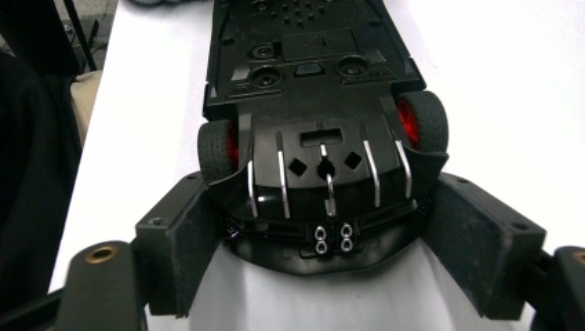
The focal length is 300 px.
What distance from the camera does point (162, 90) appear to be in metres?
0.139

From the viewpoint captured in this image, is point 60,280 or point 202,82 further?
point 202,82

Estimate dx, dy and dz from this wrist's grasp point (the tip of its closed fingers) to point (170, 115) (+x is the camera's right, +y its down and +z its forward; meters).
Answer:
(-0.062, -0.029, 0.019)

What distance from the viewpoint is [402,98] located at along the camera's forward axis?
3.30 inches

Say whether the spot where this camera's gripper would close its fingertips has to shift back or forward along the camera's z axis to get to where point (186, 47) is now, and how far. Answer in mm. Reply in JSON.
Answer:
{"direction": "forward", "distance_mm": 41}

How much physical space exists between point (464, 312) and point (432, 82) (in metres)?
0.101

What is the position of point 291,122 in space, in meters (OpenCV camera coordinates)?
(0.000, -0.011, 0.078)

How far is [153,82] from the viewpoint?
0.141 metres

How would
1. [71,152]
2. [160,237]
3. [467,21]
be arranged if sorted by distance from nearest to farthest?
1. [160,237]
2. [467,21]
3. [71,152]

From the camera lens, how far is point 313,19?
0.102m

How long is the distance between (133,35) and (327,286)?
157 millimetres

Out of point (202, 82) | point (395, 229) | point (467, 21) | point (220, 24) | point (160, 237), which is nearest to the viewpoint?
point (160, 237)

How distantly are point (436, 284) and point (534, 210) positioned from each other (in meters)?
0.051

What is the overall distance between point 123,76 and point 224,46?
7.3cm

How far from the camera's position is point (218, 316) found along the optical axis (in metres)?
0.092

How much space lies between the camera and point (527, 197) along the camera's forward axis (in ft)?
0.375

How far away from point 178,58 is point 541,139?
17.1 cm

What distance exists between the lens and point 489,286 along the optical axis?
2.50 inches

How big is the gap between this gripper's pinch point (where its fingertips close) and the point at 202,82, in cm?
7.5

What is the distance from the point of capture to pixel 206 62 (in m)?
0.149

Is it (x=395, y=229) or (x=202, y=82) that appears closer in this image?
(x=395, y=229)

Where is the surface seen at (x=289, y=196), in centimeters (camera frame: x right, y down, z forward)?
(-0.1, 0.7, 7.0)

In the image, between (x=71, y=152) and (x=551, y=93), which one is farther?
(x=71, y=152)

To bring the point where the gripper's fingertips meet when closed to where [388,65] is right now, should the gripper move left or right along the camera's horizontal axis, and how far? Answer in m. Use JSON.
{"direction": "right", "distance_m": 0.020}

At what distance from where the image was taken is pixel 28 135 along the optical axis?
0.637ft

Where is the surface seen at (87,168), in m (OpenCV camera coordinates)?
(-0.080, 0.001, 0.117)
